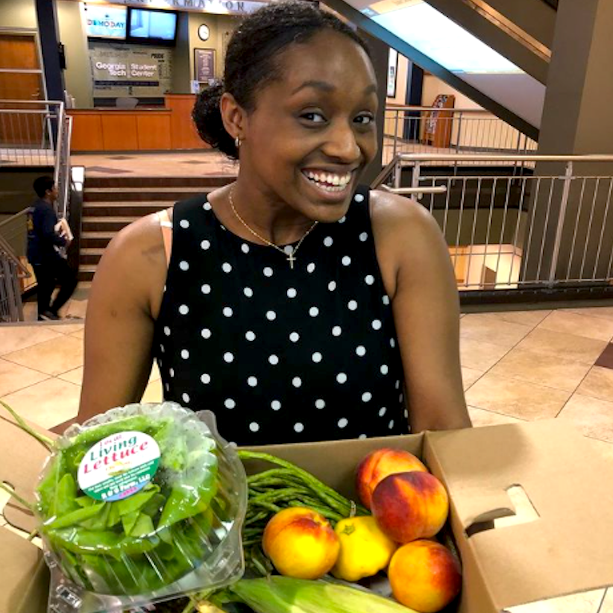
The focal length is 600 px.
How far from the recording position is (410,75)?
13.7 meters

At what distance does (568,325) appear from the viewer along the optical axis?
4321mm

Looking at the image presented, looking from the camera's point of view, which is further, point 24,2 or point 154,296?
point 24,2

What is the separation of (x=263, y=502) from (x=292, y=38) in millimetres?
679

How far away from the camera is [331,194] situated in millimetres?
920

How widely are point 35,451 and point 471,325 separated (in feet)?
12.7

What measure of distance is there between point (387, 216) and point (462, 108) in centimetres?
1126

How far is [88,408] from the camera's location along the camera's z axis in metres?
1.06

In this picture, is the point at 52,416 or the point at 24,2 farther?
the point at 24,2

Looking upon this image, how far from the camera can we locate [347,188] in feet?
3.05

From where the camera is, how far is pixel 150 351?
1108 mm

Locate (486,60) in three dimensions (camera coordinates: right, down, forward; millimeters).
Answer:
(2148, -2932, 7205)

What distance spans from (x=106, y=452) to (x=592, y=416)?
301 centimetres

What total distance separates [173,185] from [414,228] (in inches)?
319

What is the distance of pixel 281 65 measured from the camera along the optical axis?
3.00 feet

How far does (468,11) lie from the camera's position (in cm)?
614

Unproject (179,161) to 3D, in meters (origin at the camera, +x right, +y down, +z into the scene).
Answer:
(-2.24, -2.56, 10.72)

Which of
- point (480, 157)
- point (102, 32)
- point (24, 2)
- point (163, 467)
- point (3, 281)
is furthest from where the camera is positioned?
point (102, 32)

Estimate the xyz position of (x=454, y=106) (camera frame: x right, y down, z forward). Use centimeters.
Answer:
(305, -412, 1247)

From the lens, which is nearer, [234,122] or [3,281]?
[234,122]

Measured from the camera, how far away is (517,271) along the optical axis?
7957 millimetres

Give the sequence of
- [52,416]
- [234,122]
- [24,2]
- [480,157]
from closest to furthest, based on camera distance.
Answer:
[234,122]
[52,416]
[480,157]
[24,2]

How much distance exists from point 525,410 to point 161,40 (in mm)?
14186
